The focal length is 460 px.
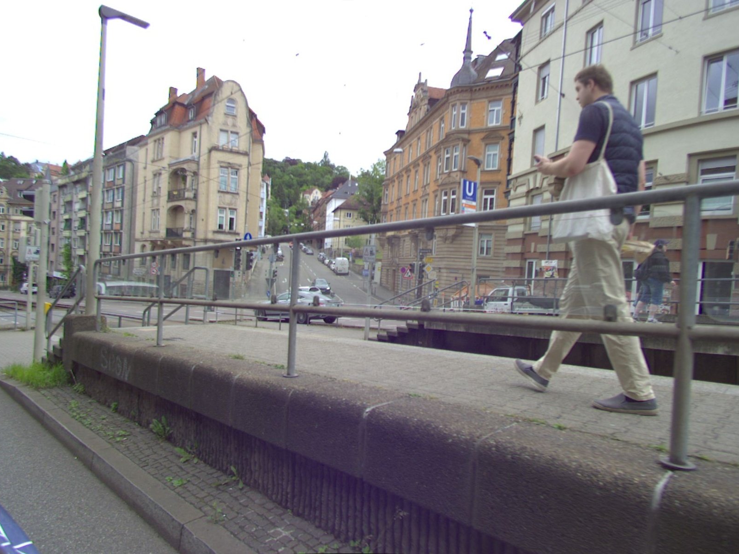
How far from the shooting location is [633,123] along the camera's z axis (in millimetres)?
2198

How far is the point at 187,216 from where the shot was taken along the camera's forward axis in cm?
4243

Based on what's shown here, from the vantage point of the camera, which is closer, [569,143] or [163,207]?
[569,143]

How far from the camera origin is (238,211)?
4248cm

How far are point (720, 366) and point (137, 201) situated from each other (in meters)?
56.6

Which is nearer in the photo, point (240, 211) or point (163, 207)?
point (240, 211)

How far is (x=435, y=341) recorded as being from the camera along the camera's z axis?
39.6ft

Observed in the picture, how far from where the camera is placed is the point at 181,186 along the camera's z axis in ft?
148

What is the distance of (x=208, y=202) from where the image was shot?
4141 cm

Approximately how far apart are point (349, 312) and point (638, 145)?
17.0m

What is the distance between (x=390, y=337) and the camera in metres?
12.9

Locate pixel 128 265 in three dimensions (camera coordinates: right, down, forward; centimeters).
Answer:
(-2975, -139, 5561)

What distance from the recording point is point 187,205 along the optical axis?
4231 centimetres

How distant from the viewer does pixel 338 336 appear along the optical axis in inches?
588

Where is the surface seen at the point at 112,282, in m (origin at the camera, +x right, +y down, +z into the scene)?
(-33.04, 0.66, 57.69)

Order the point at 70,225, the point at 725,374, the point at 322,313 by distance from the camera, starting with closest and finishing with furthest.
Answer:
1. the point at 725,374
2. the point at 322,313
3. the point at 70,225

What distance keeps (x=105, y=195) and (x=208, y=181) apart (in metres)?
27.2

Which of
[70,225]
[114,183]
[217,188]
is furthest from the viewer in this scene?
[70,225]

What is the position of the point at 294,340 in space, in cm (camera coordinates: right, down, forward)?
(-223, 184, 1365)

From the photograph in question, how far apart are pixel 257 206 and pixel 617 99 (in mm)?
48815

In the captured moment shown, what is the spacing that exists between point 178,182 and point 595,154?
4867 centimetres

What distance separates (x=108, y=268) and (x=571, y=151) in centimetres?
6663

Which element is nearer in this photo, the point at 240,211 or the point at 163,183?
the point at 240,211
